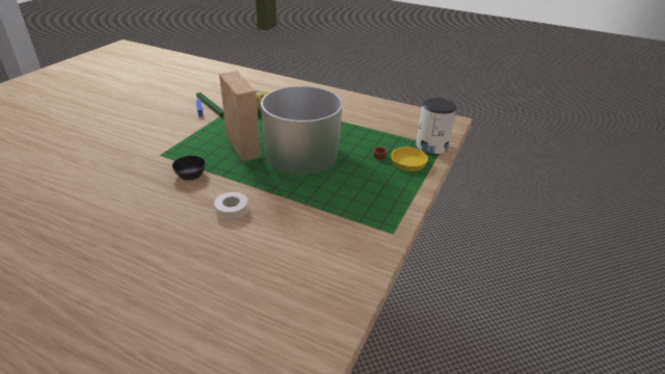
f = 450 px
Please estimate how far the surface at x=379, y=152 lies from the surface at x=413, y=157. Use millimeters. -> 75
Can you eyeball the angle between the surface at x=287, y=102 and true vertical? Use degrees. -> 2
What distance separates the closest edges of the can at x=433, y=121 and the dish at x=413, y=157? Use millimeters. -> 18
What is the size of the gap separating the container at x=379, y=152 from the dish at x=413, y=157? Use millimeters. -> 11
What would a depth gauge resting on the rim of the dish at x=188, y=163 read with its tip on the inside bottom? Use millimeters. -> 19
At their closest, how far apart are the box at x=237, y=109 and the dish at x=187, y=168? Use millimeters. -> 79
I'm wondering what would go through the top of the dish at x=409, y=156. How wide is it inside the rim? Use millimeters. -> 76
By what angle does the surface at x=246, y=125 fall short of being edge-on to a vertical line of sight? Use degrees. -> 0
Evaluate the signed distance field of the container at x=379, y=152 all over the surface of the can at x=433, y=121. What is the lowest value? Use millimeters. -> 82
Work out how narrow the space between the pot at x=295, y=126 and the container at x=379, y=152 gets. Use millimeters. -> 79
